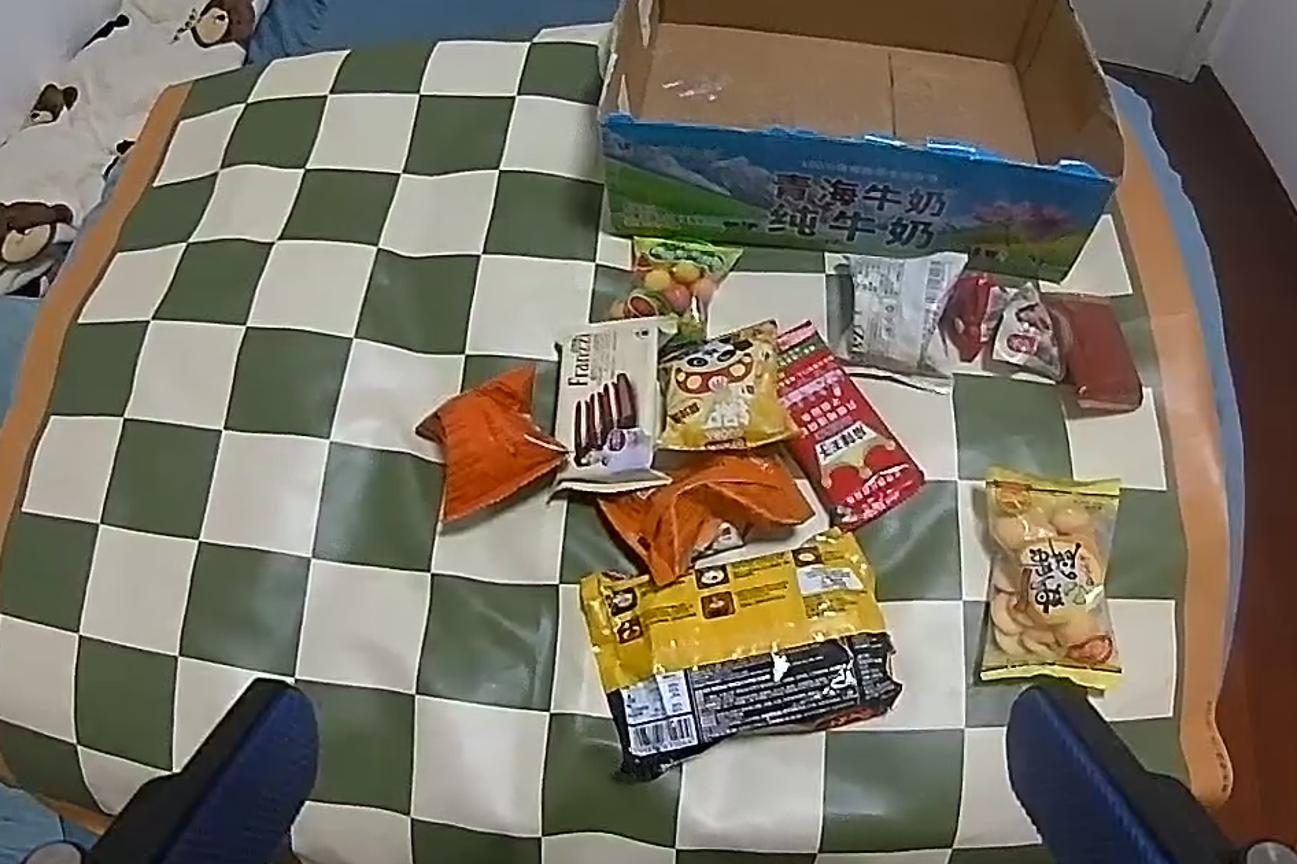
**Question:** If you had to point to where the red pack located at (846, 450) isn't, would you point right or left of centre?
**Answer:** left

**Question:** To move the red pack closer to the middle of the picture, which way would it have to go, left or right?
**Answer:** left

